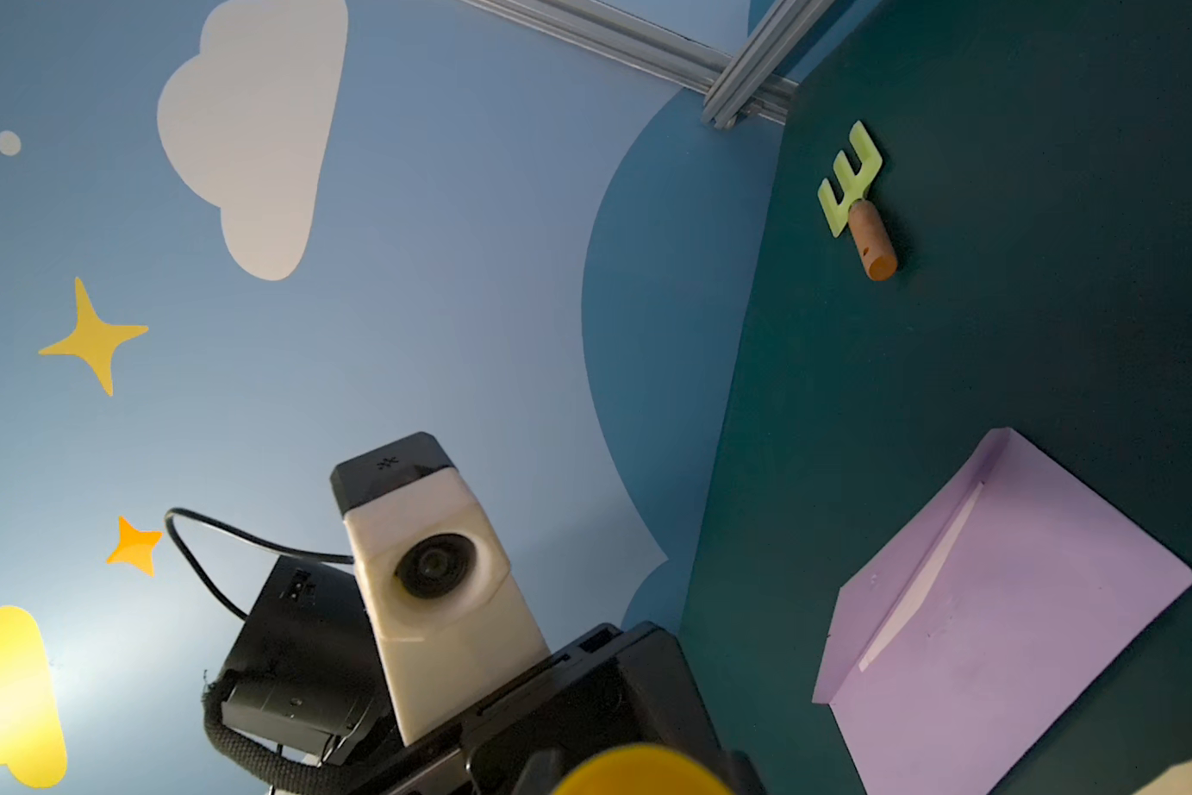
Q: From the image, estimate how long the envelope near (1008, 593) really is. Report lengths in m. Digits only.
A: 0.208
